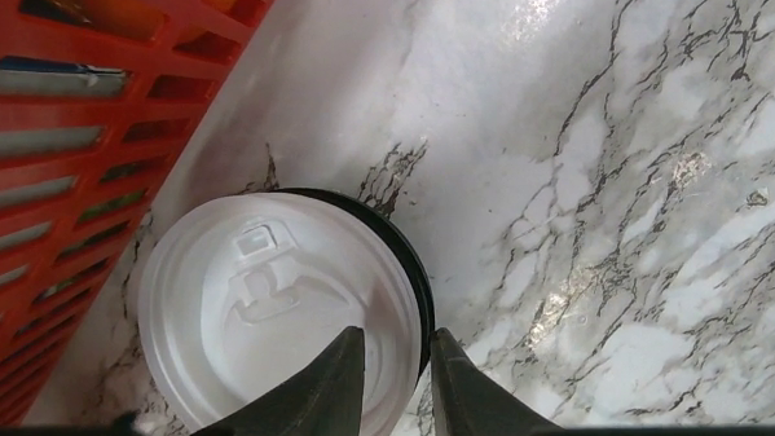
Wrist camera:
How deep is the red basket at [65, 238] relative to the fingertips, in the gripper's pointing direction? Use inches.

approx. 0.6 inches

How distant is the white lid at [254, 281] from the gripper fingertips? Use inches.

approx. 2.3 inches

how much do we shift the wrist sideways to center the fingers on the red basket at [65, 238]
Use inches.

3.6 inches to the left

